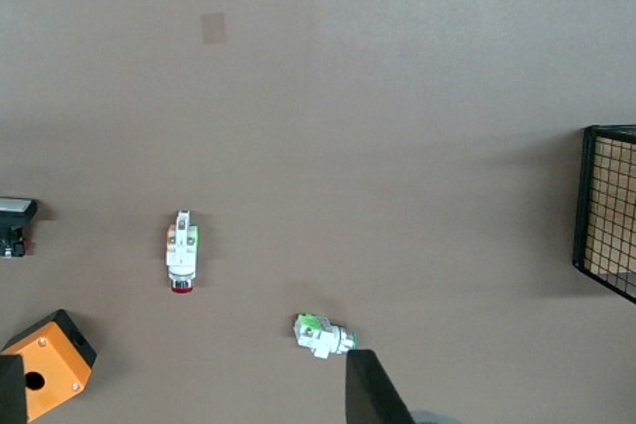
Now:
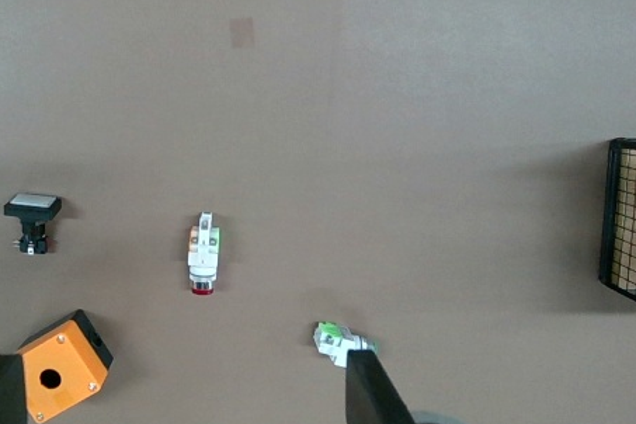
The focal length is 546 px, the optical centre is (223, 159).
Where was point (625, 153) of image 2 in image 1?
[599, 142]
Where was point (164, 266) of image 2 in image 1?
[143, 264]
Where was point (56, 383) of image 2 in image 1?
[40, 385]
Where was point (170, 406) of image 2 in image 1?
[155, 399]
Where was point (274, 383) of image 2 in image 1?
[256, 374]
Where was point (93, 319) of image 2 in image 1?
[75, 318]
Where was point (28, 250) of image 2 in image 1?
[6, 254]
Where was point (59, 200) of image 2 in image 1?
[34, 203]
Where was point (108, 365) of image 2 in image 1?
[92, 363]
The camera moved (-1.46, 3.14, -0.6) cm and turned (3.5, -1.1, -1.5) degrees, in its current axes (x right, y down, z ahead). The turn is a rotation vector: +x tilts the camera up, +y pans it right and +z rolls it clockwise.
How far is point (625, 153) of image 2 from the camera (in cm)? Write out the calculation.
Same point in image 1: (599, 142)
Lens distortion: small
Corrected for the turn = (599, 142) rotated by (-3.5, 1.1, 1.5) degrees = (615, 185)
Disparity in y = 185 - 153 = 32 px
Pixels from centre = 185 - 159 = 26 px
Depth = (focal length * move down - pixels from centre * move ahead) / disparity = (546 * 3.14 - 26 * (-0.6)) / 32 = (1714.44 - (-15.6)) / 32 = 1730.04 / 32 = 54.1 cm
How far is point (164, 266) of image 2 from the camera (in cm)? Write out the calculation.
Same point in image 1: (143, 264)
Lens distortion: small
Corrected for the turn = (143, 264) rotated by (-3.5, 1.1, 1.5) degrees = (149, 297)
Disparity in y = 297 - 266 = 31 px
Pixels from centre = 297 - 159 = 138 px
Depth = (focal length * move down - pixels from centre * move ahead) / disparity = (546 * 3.14 - 138 * (-0.6)) / 31 = (1714.44 - (-82.8)) / 31 = 1797.24 / 31 = 58.0 cm
